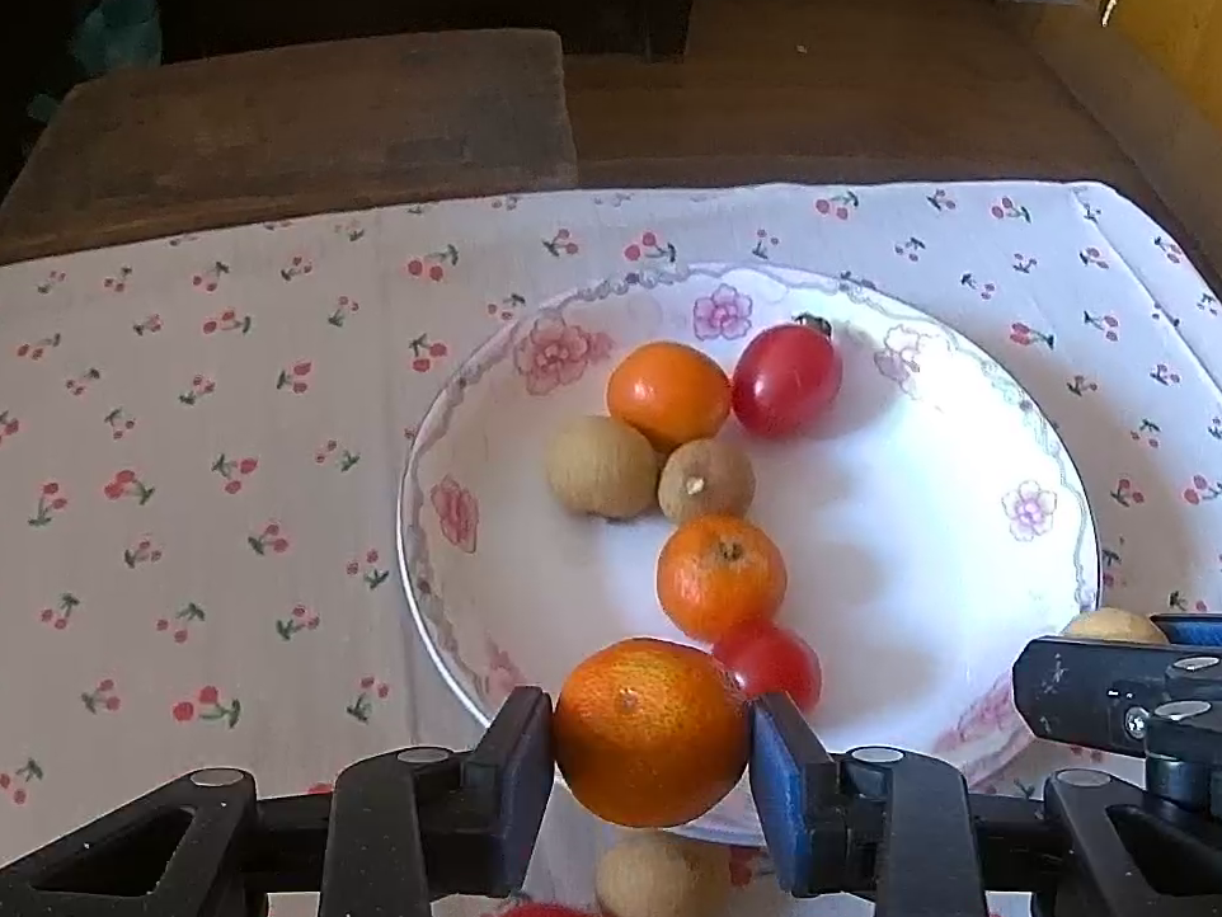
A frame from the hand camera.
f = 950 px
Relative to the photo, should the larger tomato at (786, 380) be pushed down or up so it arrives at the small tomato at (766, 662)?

down

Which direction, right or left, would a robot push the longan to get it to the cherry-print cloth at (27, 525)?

left

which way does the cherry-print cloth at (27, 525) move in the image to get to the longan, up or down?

down

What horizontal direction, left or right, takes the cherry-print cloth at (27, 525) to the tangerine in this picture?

right

